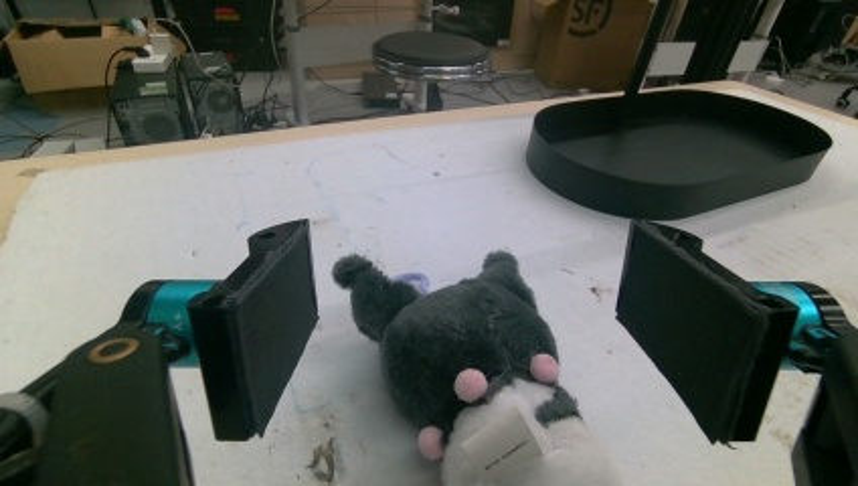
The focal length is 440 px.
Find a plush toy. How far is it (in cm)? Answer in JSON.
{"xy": [462, 337], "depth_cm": 15.0}
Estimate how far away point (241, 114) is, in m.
1.481
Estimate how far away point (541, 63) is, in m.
2.565
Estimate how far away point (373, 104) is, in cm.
213.7
